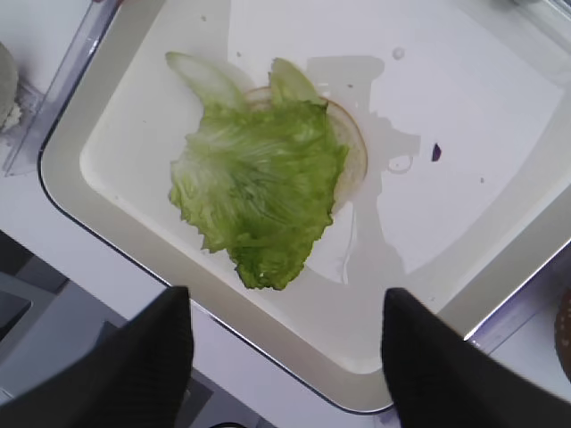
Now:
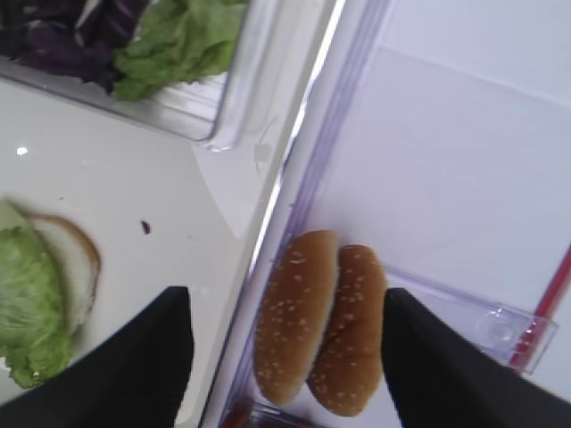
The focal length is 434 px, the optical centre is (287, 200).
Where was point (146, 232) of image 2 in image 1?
[435, 158]
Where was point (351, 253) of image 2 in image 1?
out of view
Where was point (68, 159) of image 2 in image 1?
[386, 42]
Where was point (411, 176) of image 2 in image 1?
out of view
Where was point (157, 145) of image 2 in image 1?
[504, 62]
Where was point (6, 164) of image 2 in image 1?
[305, 22]
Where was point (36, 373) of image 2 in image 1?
[262, 274]
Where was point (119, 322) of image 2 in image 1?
[346, 246]
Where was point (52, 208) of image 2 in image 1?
[335, 94]
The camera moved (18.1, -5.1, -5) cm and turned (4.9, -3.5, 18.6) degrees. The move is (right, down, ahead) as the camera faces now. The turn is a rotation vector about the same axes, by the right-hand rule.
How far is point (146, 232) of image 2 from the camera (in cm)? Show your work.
In image 1: (435, 158)
Lens distortion: small
Without the rotation = (435, 158) rotated by (-4.9, 3.5, -18.6) degrees = (448, 144)
Parallax in x = 448 - 146 = 302 px
Pixels from centre = 448 - 287 = 161 px
Depth = (focal length · move right - pixels from centre · move ahead) / parallax = (434 · 18.1 - 161 · (-5)) / 302 = (7855.4 - (-805)) / 302 = 8660.4 / 302 = 28.7 cm
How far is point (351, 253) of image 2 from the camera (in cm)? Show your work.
In image 1: out of view, so can't triangulate
Depth ≈ 23.5 cm
